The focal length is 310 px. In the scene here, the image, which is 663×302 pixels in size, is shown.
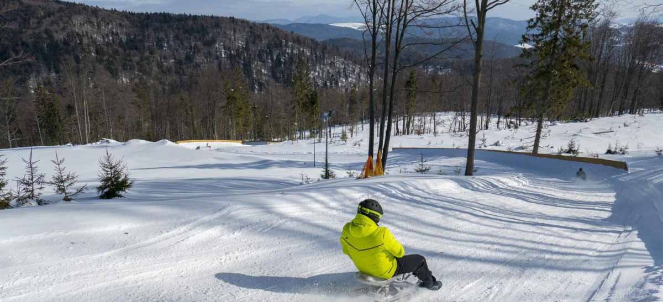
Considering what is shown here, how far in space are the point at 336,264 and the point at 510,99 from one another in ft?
238

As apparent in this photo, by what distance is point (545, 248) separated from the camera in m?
4.97

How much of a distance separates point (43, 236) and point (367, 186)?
19.3 feet

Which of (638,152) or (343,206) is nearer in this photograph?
(343,206)

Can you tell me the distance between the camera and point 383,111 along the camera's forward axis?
1343 centimetres

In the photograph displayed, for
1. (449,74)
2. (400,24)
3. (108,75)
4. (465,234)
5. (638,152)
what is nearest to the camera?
(465,234)

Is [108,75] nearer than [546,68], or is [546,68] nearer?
[546,68]

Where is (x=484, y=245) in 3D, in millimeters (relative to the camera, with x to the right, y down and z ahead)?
(2488, 1548, 5016)

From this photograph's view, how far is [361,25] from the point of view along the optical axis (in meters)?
14.4

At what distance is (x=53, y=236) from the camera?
12.9ft

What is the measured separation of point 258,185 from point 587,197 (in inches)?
443

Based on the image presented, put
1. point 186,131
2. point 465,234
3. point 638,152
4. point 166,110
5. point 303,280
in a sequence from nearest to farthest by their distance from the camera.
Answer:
point 303,280
point 465,234
point 638,152
point 166,110
point 186,131

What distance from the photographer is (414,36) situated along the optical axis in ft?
44.3

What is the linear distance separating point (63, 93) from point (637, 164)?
9415 cm

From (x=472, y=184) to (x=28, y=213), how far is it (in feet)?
32.2

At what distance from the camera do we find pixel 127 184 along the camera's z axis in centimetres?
875

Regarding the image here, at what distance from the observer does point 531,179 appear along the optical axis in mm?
11625

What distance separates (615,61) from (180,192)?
55.1 m

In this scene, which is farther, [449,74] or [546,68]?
[449,74]

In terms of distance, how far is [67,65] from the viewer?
35875 millimetres

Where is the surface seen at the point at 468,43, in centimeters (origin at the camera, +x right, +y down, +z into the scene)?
(531, -418, 1196)

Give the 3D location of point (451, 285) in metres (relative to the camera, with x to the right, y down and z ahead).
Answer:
(1.50, 1.68, 3.85)

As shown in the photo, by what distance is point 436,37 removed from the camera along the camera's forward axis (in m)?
12.7
